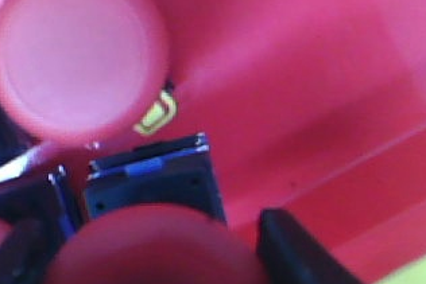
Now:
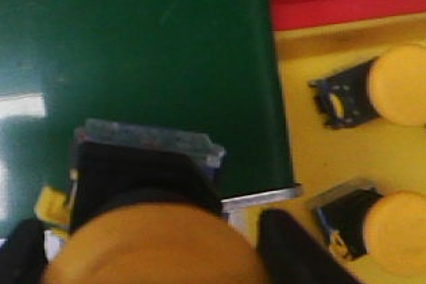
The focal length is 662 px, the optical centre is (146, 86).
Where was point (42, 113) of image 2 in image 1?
out of view
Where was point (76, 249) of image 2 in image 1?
moved
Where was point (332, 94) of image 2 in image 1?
out of view
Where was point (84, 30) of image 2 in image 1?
out of view
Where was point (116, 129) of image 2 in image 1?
moved
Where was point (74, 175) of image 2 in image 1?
moved
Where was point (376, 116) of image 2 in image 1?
out of view
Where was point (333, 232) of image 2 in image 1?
out of view
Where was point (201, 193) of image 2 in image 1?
moved
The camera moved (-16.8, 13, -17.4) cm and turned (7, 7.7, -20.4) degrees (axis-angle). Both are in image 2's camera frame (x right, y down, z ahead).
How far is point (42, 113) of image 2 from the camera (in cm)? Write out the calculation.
In image 1: out of view, so can't triangulate
Depth ≈ 28.1 cm
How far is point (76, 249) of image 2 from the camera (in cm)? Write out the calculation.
In image 1: it moved, so can't triangulate
Depth ≈ 9.5 cm
